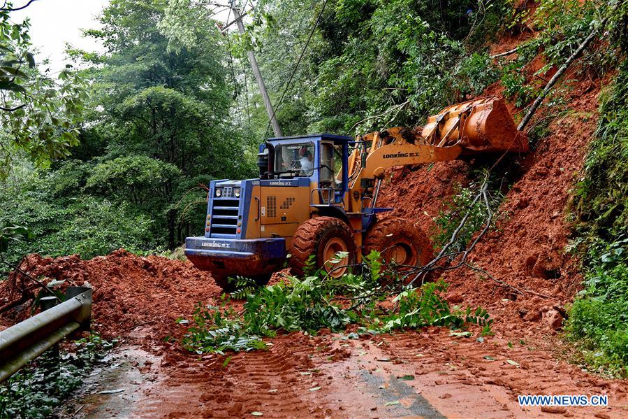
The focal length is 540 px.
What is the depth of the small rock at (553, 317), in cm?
623.8
